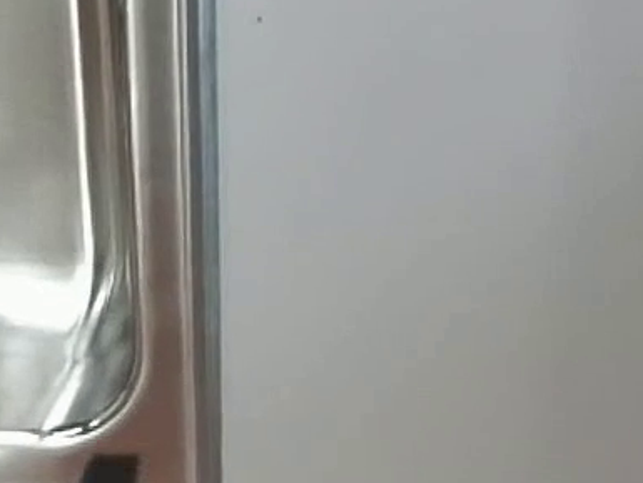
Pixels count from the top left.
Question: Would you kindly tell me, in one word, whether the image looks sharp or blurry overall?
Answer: Blurry

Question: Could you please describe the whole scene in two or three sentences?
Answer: On the left is part of a shiny metal basin with a rounded corner and a raised rim, which looks like a stainless steel sink. To its right is a plain, smooth, pale grey surface with a tiny dark speck near the top. A small dark patch also shows at the bottom left, on the metal rim.

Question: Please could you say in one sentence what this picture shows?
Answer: The picture shows the corner of a shiny metal basin, probably a sink, beside a plain light grey surface.

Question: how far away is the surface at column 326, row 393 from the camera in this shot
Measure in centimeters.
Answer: Looks like 50.2cm.

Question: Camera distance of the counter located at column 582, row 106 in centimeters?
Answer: It's roughly 45.6cm from the lens.

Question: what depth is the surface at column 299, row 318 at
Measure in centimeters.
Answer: Roughly 49.0cm.

